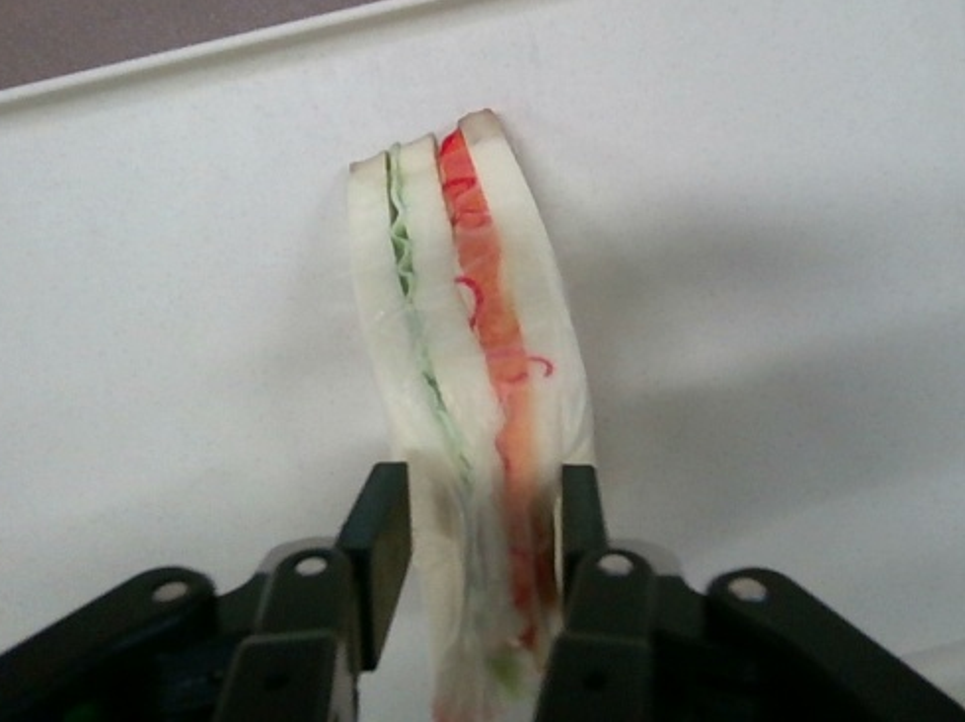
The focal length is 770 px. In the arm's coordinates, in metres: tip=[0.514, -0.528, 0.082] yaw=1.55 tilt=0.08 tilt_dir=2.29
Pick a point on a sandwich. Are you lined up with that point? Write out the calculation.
Sandwich: pixel (472, 346)
Spot straight below the gripper: (487, 493)
Error right in the picture ≈ -0.003 m
Error up in the picture ≈ 0.030 m
Picture right, in the arm's axes = (cos(yaw), sin(yaw)) = (cos(1.55), sin(1.55)) = (0.021, 1.000)
Picture up, in the arm's axes = (-sin(yaw), cos(yaw)) = (-1.000, 0.021)
Move = error right · picture right + error up · picture up = -0.003 · (0.021, 1.000) + 0.030 · (-1.000, 0.021) = (-0.030, -0.002) m
Target = tip + move = (0.514, -0.528) + (-0.030, -0.002) = (0.484, -0.530) m
Distance to move = √((-0.030)² + (-0.002)²) = 0.030 m
Lined up (within 0.02 m)? 0.030 ≥ 0.02, so no
